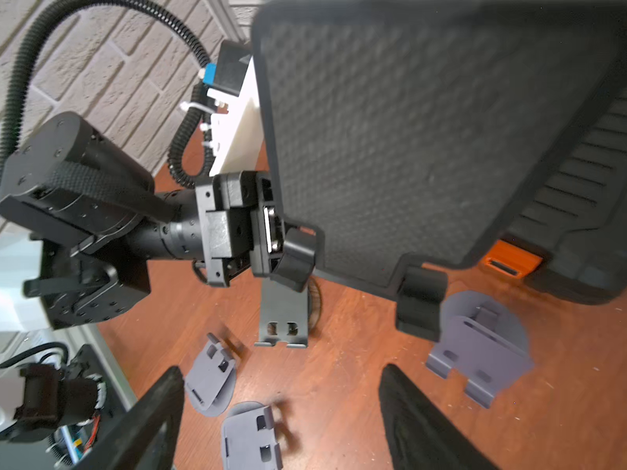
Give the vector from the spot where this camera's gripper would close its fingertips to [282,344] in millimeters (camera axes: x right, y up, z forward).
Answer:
(-35, -92, 271)

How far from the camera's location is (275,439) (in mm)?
314

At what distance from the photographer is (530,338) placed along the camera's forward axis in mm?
297

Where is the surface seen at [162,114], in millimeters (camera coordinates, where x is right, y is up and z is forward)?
(-380, 283, 619)

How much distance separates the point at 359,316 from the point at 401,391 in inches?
10.75

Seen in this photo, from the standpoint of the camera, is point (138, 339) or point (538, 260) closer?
point (538, 260)

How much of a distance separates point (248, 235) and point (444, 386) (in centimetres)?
27.0

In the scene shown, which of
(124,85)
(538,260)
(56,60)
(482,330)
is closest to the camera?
(482,330)

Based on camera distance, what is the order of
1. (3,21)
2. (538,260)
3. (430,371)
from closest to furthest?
(538,260)
(430,371)
(3,21)

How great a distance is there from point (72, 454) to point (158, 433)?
534mm

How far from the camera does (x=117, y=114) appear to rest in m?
0.538

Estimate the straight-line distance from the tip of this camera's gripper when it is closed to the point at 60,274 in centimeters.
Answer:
18.3

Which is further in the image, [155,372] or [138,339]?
[138,339]

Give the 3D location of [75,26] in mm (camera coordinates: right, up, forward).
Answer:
(-440, 362, 433)

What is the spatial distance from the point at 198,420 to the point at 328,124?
44.1 centimetres

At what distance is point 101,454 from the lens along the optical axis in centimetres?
5.6

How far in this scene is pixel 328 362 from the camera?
34.2 cm

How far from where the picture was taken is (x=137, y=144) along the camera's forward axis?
59.2 centimetres

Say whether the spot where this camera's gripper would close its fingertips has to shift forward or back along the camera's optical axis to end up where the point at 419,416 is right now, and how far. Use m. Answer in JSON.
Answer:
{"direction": "back", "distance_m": 0.021}

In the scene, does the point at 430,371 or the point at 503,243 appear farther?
the point at 430,371

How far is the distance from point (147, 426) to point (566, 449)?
356 mm

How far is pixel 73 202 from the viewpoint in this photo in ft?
0.445

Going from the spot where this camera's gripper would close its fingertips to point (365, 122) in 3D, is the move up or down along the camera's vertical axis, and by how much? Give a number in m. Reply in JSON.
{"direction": "up", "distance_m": 0.072}

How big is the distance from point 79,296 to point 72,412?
0.306 meters

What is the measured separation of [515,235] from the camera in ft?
0.860

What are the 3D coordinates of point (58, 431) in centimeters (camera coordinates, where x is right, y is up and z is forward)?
(-41.8, -30.1, 38.9)

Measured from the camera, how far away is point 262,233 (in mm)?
169
